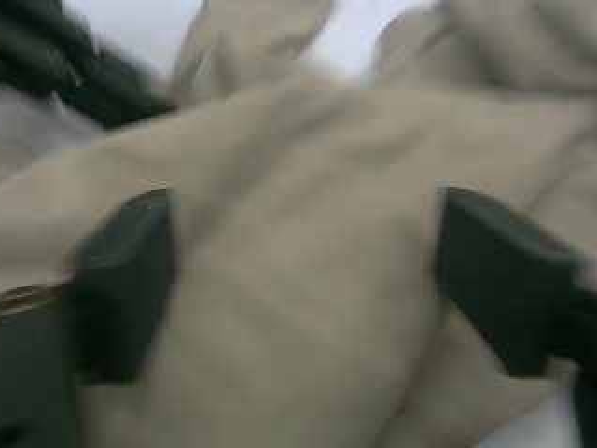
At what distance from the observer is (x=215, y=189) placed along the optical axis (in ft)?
0.44

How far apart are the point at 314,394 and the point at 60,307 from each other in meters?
0.06

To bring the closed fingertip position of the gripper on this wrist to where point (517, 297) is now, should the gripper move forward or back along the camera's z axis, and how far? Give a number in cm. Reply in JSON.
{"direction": "back", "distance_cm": 3.1}

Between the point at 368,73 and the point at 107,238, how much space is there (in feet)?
0.53

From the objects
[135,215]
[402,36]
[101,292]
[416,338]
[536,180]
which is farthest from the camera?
[402,36]

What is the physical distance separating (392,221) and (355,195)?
0.66 inches

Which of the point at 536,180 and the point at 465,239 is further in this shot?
the point at 536,180

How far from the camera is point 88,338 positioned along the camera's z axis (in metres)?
0.07

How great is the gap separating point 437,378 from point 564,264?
0.206ft

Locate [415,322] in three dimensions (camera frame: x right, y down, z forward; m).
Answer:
(0.032, 0.027, 0.114)

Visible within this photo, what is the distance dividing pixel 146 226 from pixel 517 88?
0.18 meters

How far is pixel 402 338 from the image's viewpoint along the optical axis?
4.33 inches

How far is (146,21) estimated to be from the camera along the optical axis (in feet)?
0.80

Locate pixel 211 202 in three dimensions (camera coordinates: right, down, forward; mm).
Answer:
(-29, -7, 134)

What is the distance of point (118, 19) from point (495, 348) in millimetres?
268

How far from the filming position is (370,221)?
0.14 metres

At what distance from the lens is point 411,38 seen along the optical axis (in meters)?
0.21

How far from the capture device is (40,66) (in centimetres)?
15.2

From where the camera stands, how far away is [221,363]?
10.6 centimetres

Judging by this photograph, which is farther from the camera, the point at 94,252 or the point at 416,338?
the point at 416,338

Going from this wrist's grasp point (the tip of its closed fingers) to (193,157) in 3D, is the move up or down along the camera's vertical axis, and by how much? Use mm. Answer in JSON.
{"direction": "up", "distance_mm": 31}

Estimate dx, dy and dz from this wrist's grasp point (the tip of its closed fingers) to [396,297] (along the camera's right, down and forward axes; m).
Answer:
(0.026, 0.013, 0.007)

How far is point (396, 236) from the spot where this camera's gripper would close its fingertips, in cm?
3.6

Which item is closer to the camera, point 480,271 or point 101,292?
point 101,292

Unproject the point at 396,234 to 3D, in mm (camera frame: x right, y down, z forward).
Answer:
(32, 3, 134)

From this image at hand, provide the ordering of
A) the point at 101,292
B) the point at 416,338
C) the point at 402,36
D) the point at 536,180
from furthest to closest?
1. the point at 402,36
2. the point at 536,180
3. the point at 416,338
4. the point at 101,292

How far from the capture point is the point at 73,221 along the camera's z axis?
5.09 inches
